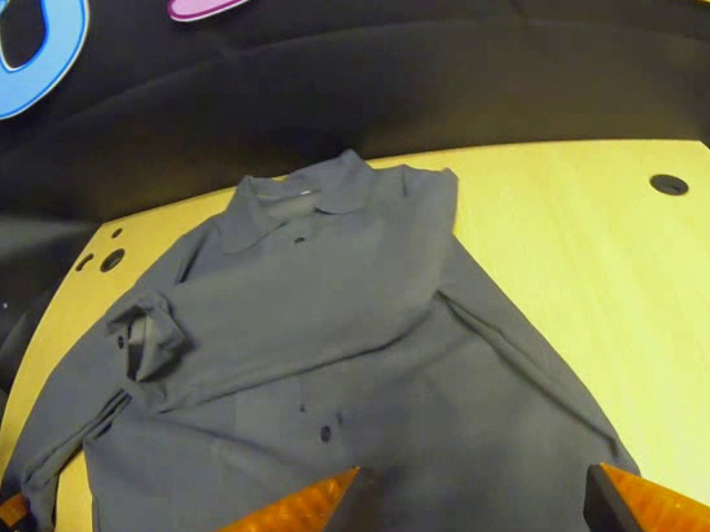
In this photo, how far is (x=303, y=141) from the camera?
57.1cm

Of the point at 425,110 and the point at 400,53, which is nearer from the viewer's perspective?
the point at 400,53

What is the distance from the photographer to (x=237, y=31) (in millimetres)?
397

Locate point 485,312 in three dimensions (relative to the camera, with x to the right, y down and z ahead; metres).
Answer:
(0.105, 0.043, 0.324)

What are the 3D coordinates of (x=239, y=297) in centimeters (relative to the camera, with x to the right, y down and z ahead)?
(-13.0, 3.6, 44.9)

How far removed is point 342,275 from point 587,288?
0.791 feet

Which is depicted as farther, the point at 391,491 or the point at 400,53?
the point at 400,53

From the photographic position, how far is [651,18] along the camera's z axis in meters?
0.325

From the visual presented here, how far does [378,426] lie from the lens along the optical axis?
282 millimetres

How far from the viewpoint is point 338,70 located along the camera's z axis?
45.5 centimetres

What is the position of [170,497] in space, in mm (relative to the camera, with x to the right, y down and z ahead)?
(-175, 209, 278)

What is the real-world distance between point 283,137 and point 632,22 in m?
0.490

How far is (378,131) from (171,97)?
0.975 feet

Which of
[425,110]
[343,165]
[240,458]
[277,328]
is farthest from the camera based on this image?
[343,165]

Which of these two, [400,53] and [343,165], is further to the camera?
[343,165]

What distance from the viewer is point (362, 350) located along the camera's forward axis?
34.0 centimetres

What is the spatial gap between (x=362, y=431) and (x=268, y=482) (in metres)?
0.086

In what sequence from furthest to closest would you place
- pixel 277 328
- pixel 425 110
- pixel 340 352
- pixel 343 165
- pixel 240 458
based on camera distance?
1. pixel 343 165
2. pixel 425 110
3. pixel 277 328
4. pixel 340 352
5. pixel 240 458

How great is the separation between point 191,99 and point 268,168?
18.5cm

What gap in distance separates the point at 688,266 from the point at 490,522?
0.333m

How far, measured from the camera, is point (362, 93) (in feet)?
1.605

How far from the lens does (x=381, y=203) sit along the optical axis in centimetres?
51.4

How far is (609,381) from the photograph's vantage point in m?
0.257
